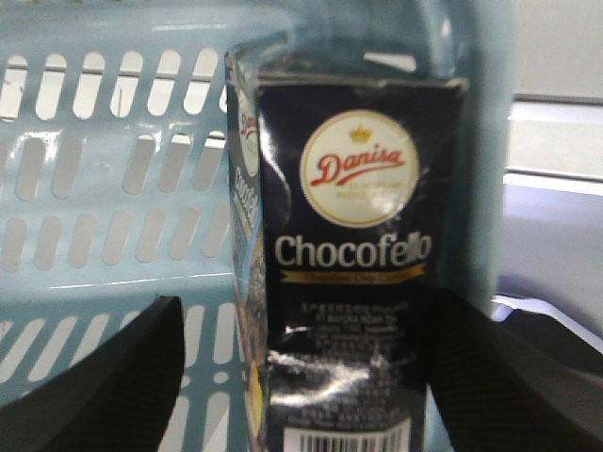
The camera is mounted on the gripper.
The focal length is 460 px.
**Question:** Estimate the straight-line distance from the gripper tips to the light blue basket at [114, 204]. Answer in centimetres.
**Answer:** 17.1 cm

